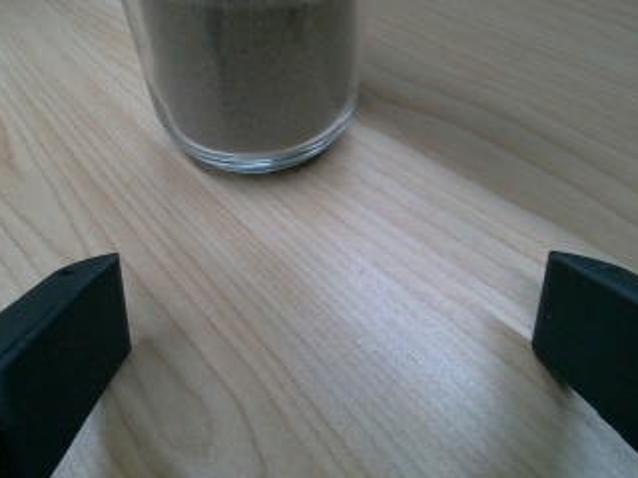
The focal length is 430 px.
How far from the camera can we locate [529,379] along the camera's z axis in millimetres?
115

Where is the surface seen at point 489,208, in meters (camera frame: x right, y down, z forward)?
(0.057, -0.010, 0.150)

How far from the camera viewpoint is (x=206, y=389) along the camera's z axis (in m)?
0.107

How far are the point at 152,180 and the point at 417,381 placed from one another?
106 mm

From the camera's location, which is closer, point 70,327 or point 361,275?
point 70,327

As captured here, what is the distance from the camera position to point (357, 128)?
0.559 ft

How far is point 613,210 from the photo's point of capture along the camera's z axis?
0.153 metres

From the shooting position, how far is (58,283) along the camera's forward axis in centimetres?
7.3

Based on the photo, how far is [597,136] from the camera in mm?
177

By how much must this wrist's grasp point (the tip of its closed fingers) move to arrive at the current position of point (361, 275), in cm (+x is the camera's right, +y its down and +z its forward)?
(1.2, 0.4, 1.7)

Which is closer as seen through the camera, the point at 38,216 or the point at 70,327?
the point at 70,327

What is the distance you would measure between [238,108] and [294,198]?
35mm

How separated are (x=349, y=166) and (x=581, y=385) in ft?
0.322

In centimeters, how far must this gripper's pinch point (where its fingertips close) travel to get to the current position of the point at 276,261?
2.3

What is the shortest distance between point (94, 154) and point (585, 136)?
188mm

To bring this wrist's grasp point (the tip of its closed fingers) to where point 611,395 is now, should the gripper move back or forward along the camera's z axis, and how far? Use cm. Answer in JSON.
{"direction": "back", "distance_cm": 3.5}

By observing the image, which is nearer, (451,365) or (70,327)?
(70,327)

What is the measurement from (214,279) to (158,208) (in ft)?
0.114

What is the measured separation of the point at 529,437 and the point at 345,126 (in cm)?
11.1

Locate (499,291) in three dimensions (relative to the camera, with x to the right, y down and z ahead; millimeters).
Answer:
(52, 15, 130)

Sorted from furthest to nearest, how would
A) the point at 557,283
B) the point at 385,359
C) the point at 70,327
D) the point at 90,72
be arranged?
1. the point at 90,72
2. the point at 385,359
3. the point at 557,283
4. the point at 70,327

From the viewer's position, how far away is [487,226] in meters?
0.145

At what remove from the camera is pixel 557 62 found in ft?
0.683

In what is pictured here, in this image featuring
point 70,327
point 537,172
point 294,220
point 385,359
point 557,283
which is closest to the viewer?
point 70,327

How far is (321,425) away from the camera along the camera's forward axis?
0.341ft

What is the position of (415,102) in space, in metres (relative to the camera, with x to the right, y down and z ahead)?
(0.040, -0.057, 0.183)

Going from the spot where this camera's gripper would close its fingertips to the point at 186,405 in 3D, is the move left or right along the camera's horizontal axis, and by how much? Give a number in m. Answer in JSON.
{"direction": "left", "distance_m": 0.033}
